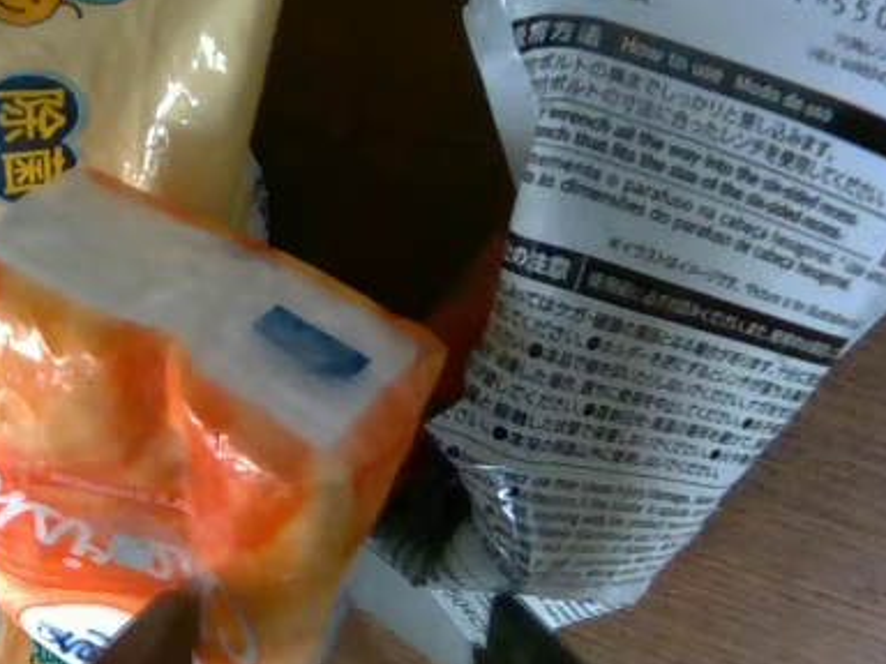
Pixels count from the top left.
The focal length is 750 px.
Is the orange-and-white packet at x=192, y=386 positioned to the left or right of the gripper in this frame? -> For alignment with the orange-and-white packet, the direction of travel is left.
